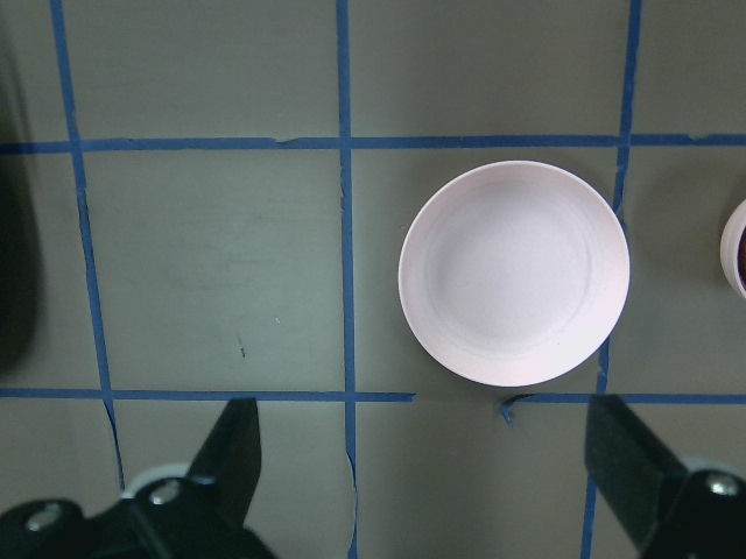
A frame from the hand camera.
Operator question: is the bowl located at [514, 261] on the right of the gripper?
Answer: yes
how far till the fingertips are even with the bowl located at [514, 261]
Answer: 329mm
